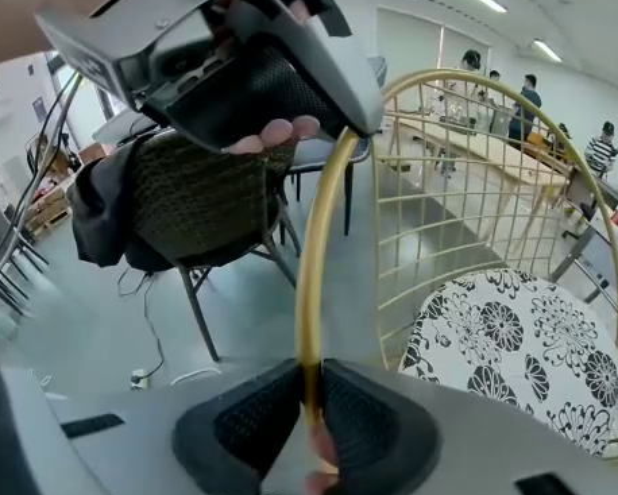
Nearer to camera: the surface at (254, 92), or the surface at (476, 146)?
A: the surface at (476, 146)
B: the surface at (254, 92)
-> B
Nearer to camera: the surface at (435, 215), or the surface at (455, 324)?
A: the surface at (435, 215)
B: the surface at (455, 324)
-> B
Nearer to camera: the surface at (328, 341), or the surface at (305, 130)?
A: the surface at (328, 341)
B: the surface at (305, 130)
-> B
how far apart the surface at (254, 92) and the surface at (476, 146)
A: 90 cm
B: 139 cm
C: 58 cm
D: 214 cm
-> B
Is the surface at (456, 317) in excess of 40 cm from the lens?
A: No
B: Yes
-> A
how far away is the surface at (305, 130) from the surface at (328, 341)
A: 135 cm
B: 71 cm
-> B
